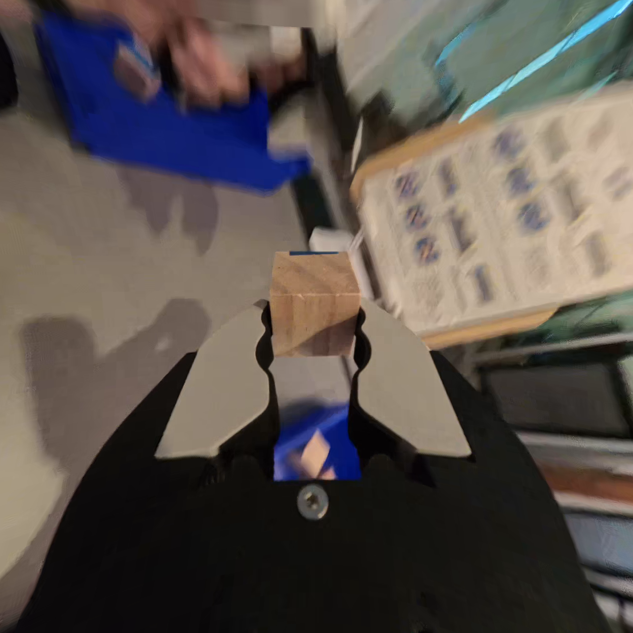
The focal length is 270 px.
Need depth of the spot at column 244, row 354 from the camera.
From the look of it, the spot at column 244, row 354 is 0.093 metres from the camera.
What's the camera's distance to the spot at column 618, row 568?
In camera coordinates, the spot at column 618, row 568 has a depth of 0.616 metres.
So which is further, the spot at column 347, row 363 or the spot at column 232, row 63?
For the spot at column 347, row 363 versus the spot at column 232, row 63, the deeper object is the spot at column 347, row 363.
Work out how far the spot at column 189, row 379 is from the camera's viewpoint.
The spot at column 189, row 379 appears at a camera distance of 0.083 metres.
